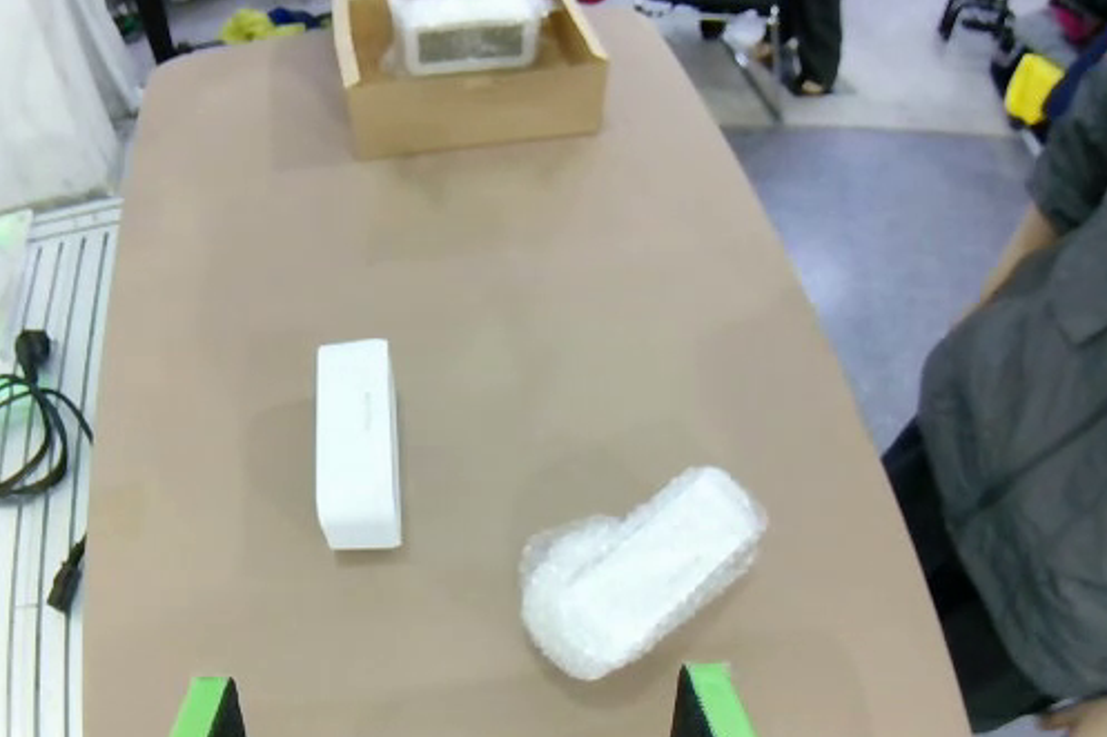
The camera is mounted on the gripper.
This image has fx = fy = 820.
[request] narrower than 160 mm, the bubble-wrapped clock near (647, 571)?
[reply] Yes
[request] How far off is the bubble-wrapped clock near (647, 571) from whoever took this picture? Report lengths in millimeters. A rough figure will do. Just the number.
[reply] 443
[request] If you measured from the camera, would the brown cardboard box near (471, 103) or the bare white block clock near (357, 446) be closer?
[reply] bare white block clock
